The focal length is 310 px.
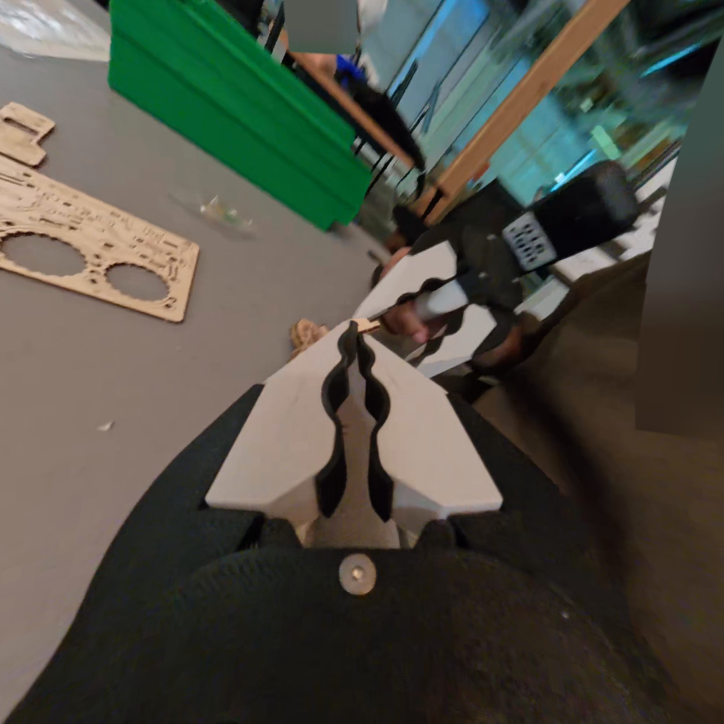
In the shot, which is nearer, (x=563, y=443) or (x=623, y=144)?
(x=563, y=443)

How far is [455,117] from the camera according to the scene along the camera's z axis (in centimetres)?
472.0

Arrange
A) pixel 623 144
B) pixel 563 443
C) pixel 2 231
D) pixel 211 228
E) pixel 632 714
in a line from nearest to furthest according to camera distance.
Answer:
pixel 632 714 < pixel 2 231 < pixel 563 443 < pixel 211 228 < pixel 623 144

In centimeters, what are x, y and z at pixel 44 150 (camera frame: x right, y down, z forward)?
(-21.5, -14.4, 21.3)

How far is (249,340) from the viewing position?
0.228 metres

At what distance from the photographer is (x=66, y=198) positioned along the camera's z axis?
0.653ft

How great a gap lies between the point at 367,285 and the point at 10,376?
36.0 cm

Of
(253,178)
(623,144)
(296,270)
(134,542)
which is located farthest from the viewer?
(623,144)

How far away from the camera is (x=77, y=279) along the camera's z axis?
170 mm

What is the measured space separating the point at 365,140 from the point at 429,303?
1.549m

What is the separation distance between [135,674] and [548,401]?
30.9 cm

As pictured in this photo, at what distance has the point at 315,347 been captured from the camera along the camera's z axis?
0.116 m

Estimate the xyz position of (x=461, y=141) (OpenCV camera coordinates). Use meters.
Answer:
(1.471, -3.240, 4.573)

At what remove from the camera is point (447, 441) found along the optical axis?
78 mm

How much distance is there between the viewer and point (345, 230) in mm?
514

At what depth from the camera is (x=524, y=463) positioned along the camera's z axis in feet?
0.239

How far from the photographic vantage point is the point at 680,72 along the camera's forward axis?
9.005 feet

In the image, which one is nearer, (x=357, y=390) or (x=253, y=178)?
(x=357, y=390)

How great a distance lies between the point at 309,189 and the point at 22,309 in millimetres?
337

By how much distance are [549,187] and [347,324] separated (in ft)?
18.643

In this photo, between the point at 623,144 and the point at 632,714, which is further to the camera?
the point at 623,144

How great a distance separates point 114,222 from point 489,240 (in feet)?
0.878

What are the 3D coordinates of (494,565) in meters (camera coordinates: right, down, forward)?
(0.022, 0.033, 0.052)
